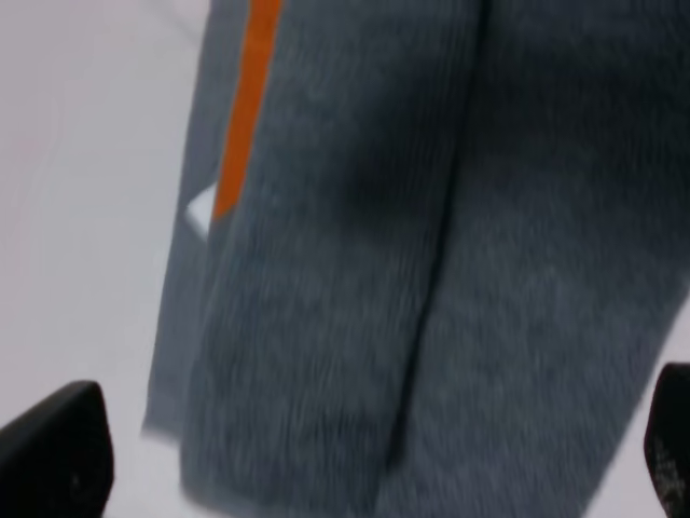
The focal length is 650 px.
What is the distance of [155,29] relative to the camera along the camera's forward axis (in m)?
0.22

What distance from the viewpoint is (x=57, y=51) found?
0.24 metres

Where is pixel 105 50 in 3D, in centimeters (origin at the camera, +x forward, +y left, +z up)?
(23.2, 8.4, 7.1)

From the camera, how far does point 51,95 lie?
24.2 cm

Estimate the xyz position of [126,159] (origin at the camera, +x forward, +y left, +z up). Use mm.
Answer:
(238, 78, 34)

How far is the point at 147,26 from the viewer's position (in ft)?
0.74

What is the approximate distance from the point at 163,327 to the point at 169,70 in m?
0.09

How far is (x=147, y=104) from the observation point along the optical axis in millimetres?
231

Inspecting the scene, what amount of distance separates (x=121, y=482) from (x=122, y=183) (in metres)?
0.12

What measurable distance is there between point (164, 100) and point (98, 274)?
0.237 ft

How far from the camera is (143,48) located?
22.7 cm

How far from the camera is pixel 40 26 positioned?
0.778 ft

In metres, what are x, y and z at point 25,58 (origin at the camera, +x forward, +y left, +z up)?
(0.242, 0.117, 0.071)

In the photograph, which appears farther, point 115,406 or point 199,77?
point 115,406

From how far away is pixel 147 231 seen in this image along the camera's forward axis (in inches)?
9.51

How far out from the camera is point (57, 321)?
26.3cm

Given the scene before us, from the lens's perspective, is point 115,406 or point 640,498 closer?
point 640,498

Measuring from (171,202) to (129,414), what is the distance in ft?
0.29

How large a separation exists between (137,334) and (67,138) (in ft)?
0.25
